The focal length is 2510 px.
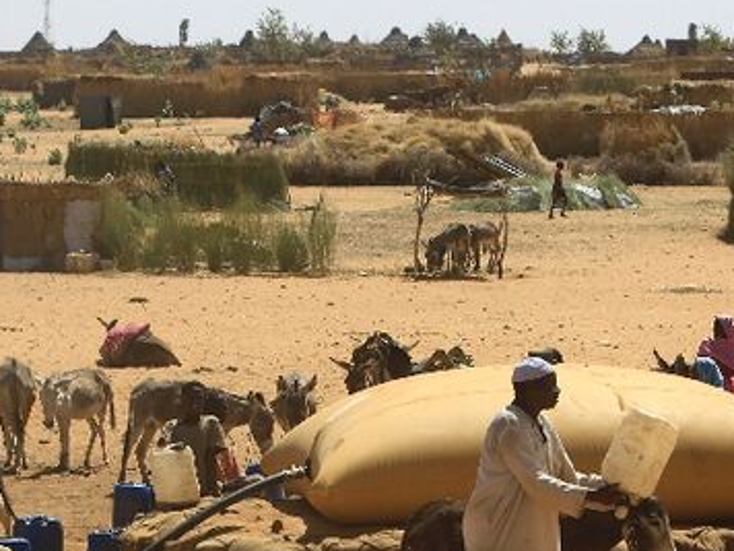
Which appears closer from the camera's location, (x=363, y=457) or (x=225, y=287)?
(x=363, y=457)

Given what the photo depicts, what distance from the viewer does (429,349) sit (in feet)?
83.7

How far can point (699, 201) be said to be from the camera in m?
47.2

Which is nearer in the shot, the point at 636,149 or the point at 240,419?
the point at 240,419

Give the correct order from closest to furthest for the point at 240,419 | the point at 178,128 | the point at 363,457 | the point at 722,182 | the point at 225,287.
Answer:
the point at 363,457 → the point at 240,419 → the point at 225,287 → the point at 722,182 → the point at 178,128

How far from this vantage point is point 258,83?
74058 millimetres

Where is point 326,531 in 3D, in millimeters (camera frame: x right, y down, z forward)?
(-211, 1341, 13148)

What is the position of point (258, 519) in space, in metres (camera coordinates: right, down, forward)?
(-0.59, 1.33, 13.74)

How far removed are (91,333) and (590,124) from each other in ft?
100.0

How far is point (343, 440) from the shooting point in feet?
43.3

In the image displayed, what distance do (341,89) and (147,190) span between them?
42698 mm

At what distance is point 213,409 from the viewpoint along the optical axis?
60.3 ft

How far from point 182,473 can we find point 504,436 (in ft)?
16.4

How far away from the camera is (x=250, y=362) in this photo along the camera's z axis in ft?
81.4

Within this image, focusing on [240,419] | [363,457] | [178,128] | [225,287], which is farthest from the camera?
[178,128]

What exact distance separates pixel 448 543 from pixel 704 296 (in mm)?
19735

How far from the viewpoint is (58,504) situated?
18.4 m

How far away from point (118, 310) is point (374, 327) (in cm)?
337

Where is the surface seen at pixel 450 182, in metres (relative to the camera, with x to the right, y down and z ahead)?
(1.59, -1.77, 48.16)

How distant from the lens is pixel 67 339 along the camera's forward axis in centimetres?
2664

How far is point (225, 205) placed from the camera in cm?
3955

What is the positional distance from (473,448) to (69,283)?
64.2 ft
